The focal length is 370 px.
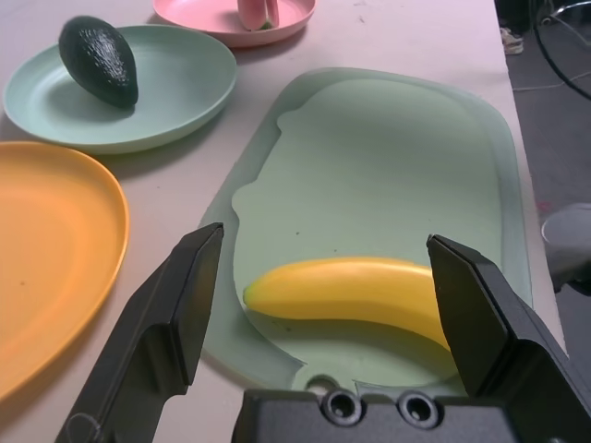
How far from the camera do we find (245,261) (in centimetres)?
23.2

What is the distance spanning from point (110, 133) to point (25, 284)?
0.474 ft

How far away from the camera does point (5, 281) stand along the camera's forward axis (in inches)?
8.75

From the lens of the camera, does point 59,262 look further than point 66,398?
Yes

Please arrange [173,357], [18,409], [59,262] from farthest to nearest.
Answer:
[59,262] > [18,409] > [173,357]

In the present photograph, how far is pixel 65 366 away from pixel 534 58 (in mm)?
2527

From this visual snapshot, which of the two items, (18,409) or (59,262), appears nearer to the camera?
(18,409)

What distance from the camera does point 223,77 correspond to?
0.346 m

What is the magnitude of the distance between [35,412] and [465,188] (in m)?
0.301

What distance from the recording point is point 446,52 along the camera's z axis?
41.8cm

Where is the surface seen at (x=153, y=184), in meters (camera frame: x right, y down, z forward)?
(-0.108, -0.030, 0.277)

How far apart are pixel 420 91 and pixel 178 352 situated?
356 mm

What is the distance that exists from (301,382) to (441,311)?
0.306ft

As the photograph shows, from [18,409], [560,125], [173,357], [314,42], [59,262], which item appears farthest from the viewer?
[560,125]

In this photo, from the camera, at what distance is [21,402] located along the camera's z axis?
182 millimetres

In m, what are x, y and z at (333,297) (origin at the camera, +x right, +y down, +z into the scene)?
(0.020, 0.038, 0.188)

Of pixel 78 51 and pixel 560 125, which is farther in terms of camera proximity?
pixel 560 125

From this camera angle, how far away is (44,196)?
0.870ft

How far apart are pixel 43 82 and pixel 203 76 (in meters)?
0.149

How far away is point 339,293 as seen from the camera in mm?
188

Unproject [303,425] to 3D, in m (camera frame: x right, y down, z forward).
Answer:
(0.001, 0.031, 0.057)

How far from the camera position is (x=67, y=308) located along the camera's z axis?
0.209 metres

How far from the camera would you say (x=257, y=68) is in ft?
1.274
